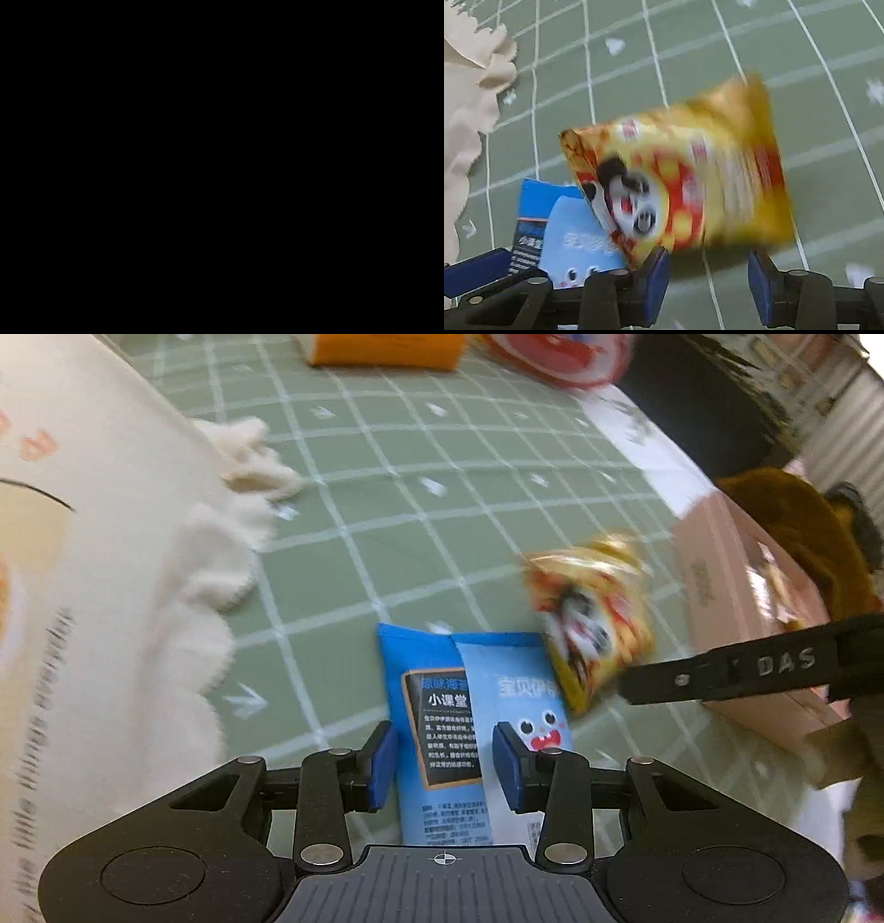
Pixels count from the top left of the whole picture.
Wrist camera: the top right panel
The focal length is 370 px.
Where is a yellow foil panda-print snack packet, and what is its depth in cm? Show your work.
Pixel: (683, 171)
Edges: (585, 196), (780, 158)
Size in the image = sqrt((780 - 585)**2 + (196 - 158)**2) = 199 px
Physical size ~ 9.7 cm
Depth = focal length * physical size / size in the image = 370 * 9.7 / 199 = 18.0 cm
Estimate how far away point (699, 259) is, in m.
0.195
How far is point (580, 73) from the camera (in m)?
0.253
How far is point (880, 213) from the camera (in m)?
0.179
